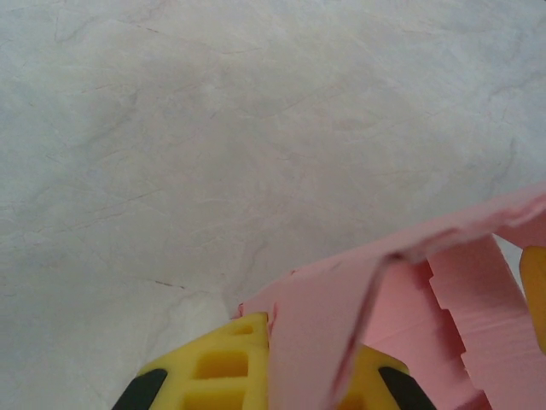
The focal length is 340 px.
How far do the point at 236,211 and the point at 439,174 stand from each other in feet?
0.593

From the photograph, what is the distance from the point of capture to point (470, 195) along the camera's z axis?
28.4 cm

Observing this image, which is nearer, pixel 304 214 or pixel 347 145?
pixel 304 214

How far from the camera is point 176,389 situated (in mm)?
57

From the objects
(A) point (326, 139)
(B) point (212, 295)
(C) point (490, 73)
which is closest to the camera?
(B) point (212, 295)

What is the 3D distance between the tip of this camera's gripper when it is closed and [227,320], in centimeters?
11.2

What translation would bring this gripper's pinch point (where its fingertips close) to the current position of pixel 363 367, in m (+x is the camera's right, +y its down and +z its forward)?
(0.017, -0.005, -0.030)

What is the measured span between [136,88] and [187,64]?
0.151 feet

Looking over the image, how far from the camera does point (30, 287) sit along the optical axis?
179 millimetres

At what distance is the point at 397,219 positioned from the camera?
25.6 centimetres

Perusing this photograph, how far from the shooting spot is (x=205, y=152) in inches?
9.37

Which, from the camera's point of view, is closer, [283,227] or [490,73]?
[283,227]

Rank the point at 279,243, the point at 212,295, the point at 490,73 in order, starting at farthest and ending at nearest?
the point at 490,73, the point at 279,243, the point at 212,295

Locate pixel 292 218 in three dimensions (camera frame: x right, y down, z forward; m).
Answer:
(0.017, 0.008, 0.234)

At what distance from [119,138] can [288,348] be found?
0.663 ft

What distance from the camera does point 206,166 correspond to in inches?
9.19

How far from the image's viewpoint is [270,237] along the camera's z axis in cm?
22.4

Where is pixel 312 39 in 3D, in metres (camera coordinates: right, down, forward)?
(0.042, -0.156, 0.313)

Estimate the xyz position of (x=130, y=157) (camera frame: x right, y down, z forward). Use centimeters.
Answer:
(-9.2, -3.2, 22.2)

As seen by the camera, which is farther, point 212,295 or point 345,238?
point 345,238

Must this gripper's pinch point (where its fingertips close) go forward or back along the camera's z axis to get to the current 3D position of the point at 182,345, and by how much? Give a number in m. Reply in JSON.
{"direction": "forward", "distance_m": 0.093}

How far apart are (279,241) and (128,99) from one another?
0.148 metres

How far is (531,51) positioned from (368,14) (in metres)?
0.218

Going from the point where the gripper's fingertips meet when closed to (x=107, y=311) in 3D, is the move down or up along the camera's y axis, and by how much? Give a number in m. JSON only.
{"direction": "down", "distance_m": 0.023}

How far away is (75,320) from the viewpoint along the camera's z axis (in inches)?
7.01

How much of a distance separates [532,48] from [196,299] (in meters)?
0.488

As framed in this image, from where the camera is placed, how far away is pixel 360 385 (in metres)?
0.058
